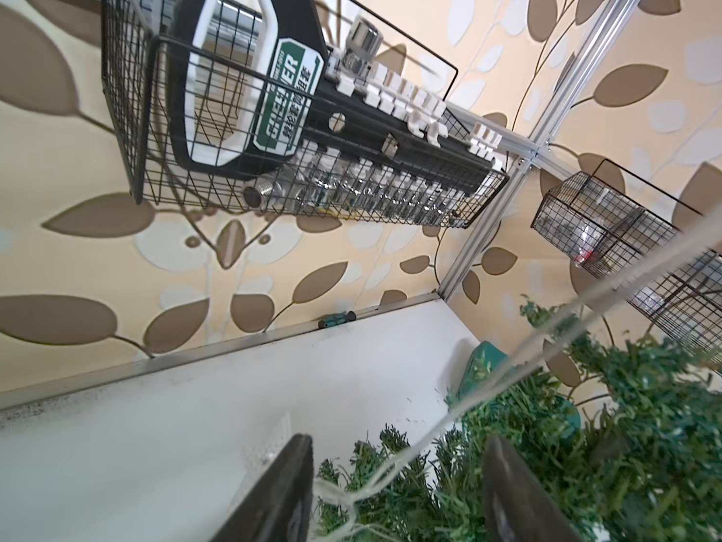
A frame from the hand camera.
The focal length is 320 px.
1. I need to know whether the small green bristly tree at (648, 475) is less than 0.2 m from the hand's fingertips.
Yes
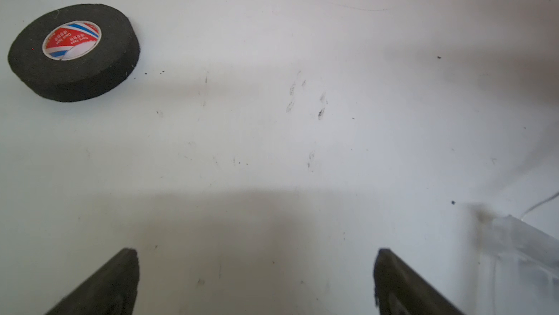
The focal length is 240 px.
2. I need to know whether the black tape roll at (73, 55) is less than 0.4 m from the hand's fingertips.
Yes
